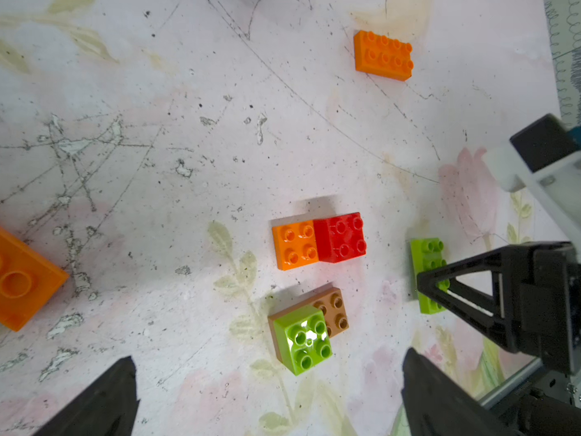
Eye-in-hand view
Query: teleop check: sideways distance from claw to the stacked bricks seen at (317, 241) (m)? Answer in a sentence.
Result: The horizontal offset in the image from the tool tip to the stacked bricks seen at (317, 241) is 0.036 m to the right.
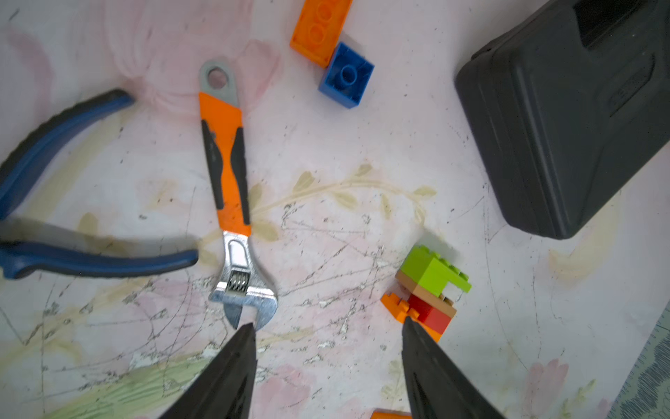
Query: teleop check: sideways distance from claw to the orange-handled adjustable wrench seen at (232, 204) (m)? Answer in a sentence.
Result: The horizontal offset in the image from the tool tip to the orange-handled adjustable wrench seen at (232, 204) is 0.074 m to the left.
